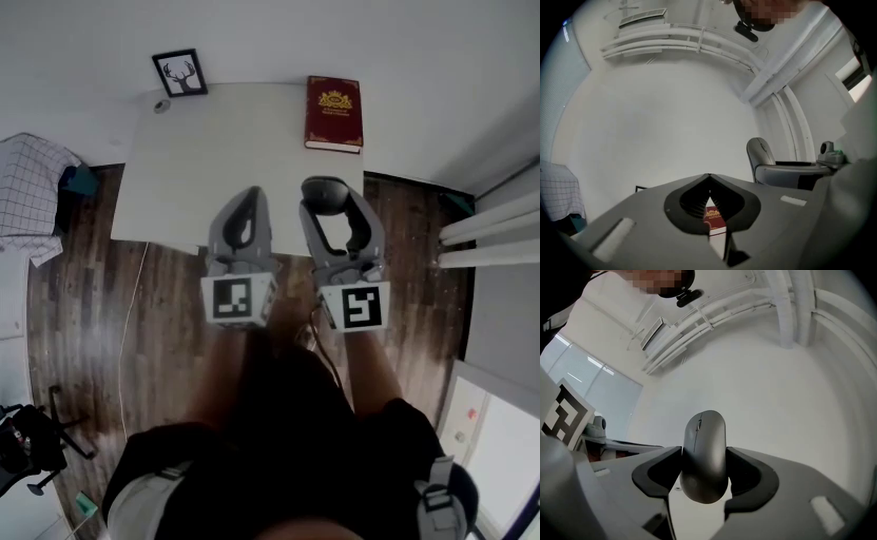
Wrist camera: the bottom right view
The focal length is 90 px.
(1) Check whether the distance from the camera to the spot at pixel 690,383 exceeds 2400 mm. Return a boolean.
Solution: false
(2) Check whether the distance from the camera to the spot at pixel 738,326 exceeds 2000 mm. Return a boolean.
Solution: false
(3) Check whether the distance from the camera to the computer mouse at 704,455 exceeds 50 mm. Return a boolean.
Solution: true
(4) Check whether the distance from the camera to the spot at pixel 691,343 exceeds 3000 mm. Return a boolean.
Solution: false
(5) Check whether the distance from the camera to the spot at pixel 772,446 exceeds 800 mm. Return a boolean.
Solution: false
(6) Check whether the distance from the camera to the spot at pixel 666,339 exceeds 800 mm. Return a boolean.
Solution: true
